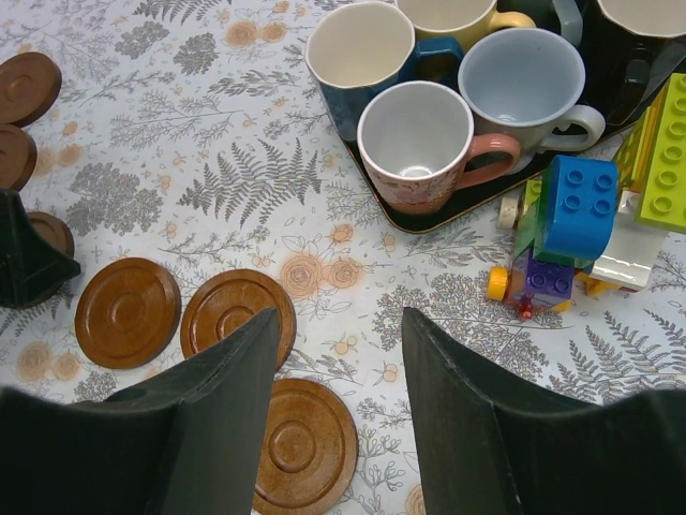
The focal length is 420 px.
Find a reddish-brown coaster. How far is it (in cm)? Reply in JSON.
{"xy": [130, 305], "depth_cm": 41.2}
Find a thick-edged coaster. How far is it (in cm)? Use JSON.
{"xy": [29, 75], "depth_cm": 53.7}
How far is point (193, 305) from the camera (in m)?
0.395
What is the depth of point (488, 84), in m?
0.328
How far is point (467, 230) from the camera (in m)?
0.376
